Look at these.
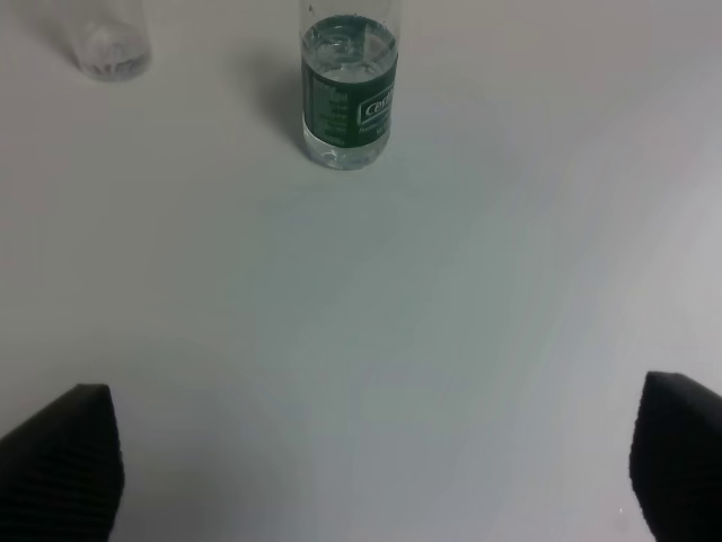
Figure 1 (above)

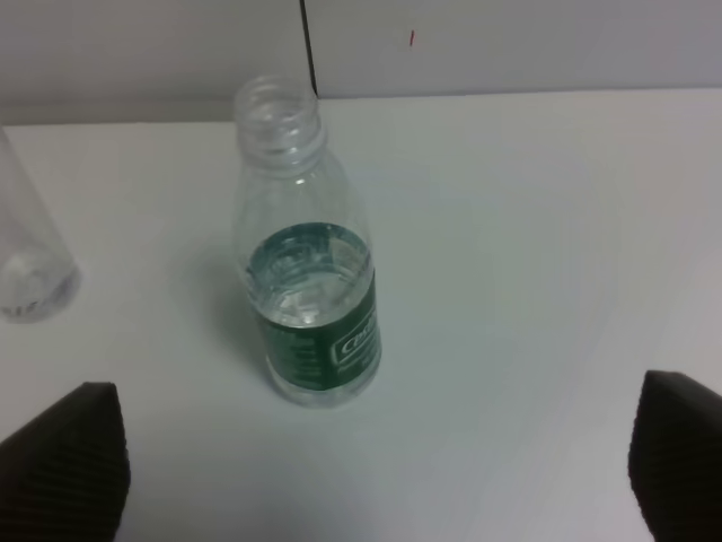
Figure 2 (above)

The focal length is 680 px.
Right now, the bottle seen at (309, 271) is 6.3 inches from the gripper tips.
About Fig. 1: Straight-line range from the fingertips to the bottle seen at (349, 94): 12.3 inches.
